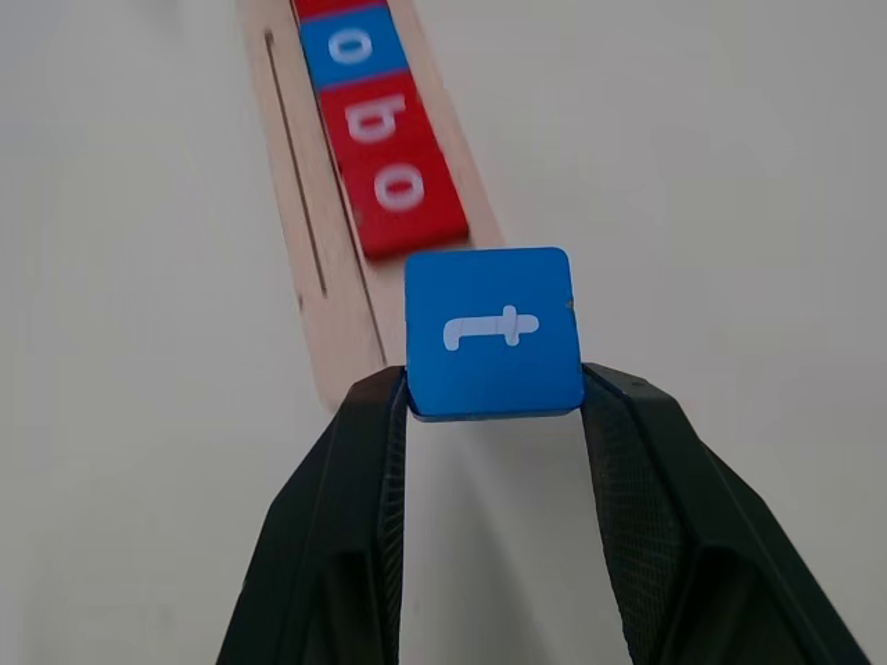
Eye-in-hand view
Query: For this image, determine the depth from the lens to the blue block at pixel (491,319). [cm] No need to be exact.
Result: 10 cm
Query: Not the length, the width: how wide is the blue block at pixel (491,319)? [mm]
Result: 29 mm
